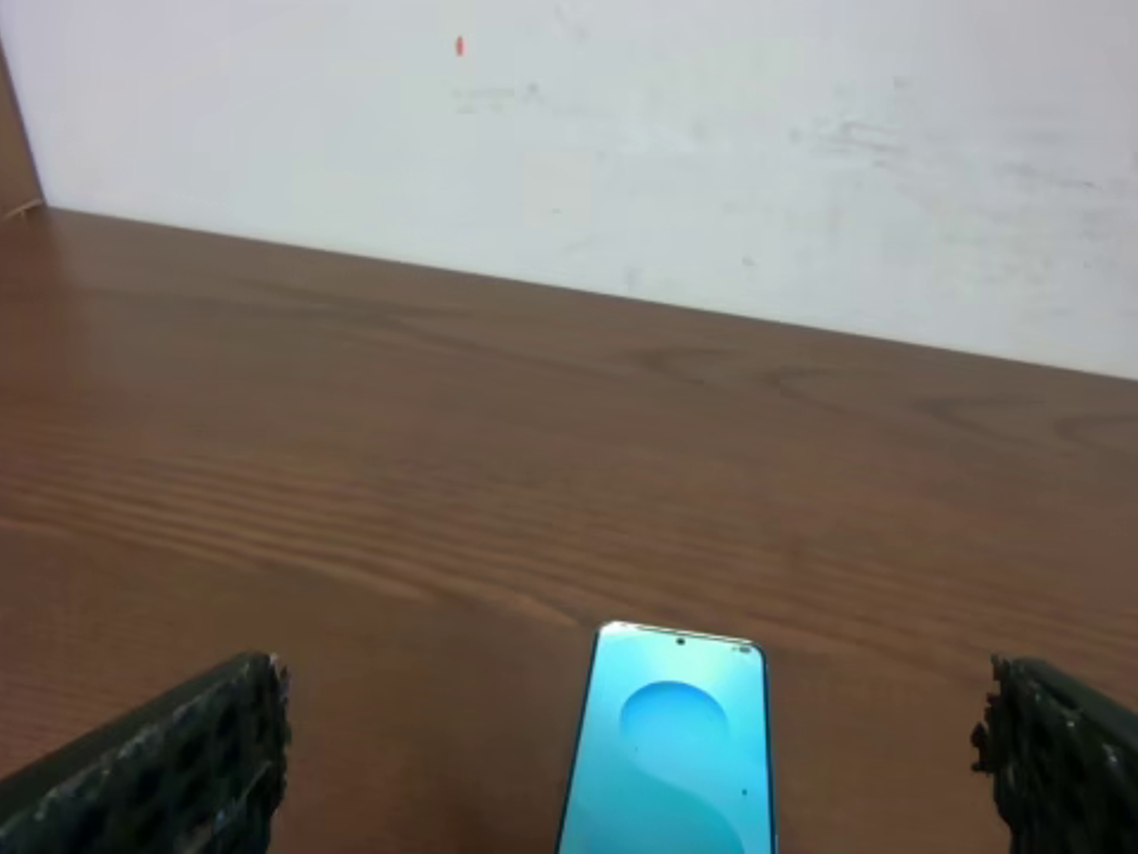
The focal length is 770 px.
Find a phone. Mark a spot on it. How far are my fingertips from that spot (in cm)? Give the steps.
Where the fingertips would meet: pixel (626, 701), depth: about 9.5 cm
Phone: pixel (672, 795), depth: about 25.6 cm
Ahead = object depth - fingertip depth = 25.6 - 9.5 = 16.1 cm
Right of the fingertips: about 1.3 cm
Down from the fingertips: about 8.9 cm
Total distance = sqrt(ahead^2 + right^2 + down^2) = sqrt(16.1^2 + 1.3^2 + 8.9^2) = 18.4 cm
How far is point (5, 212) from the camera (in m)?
0.594
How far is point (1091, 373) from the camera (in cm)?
61.6
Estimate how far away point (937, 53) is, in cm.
51.0
